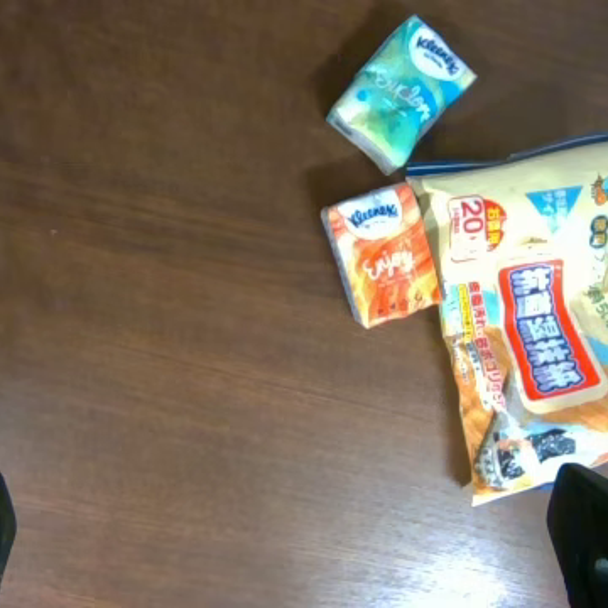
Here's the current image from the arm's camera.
Q1. How far do I shift left or right to line up with the packet at (412, 78)?
A1. 0.073 m right

Q2. how far up or down should you move the gripper, in its own frame, to line up on the packet at (412, 78)?
A2. 0.051 m up

Q3. how much further forward from the fingertips to the packet at (412, 78)
A3. 0.269 m

